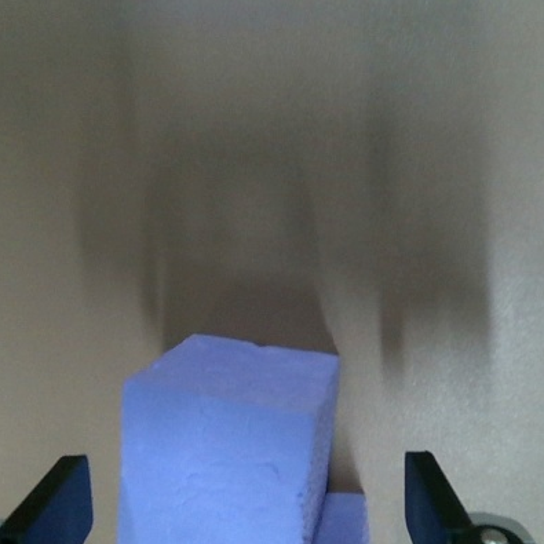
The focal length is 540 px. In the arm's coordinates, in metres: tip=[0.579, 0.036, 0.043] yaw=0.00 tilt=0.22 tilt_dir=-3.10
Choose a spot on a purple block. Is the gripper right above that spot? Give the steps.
Purple block: pixel (229, 477)
Where the gripper would land: (249, 459)
Gap right in the image ≈ -0.002 m
Gap up in the image ≈ 0.003 m
Image right, in the arm's axes = (cos(yaw), sin(yaw)) = (cos(0.00), sin(0.00)) = (1.000, 0.000)
Image up, in the arm's axes = (-sin(yaw), cos(yaw)) = (0.000, 1.000)
Move = gap right × image right + gap up × image up = -0.002 × (1.000, 0.000) + 0.003 × (0.000, 1.000) = (-0.002, 0.003) m
New position = tip + move = (0.579, 0.036) + (-0.002, 0.003) = (0.577, 0.039) m
Distance to move = √((-0.002)² + 0.003²) = 0.004 m
Lined up (within 0.02 m)? 0.004 < 0.02, so yes
